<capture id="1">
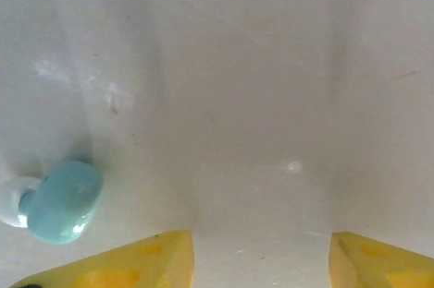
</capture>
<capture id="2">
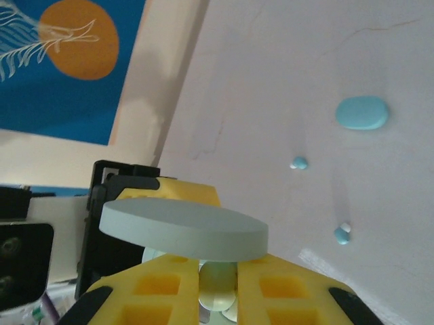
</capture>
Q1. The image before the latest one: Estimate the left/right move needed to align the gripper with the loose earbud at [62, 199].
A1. Left 4.6 cm.

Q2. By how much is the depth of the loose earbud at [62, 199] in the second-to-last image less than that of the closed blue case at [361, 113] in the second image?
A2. 24.4 cm.

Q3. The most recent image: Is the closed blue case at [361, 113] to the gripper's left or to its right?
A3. Right.

